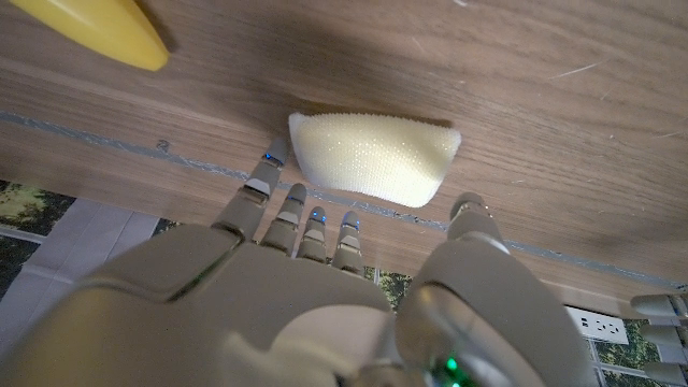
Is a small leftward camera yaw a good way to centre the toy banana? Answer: Yes.
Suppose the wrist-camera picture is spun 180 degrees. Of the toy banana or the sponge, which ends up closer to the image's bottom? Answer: The toy banana.
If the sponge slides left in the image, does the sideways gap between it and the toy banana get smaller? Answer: Yes.
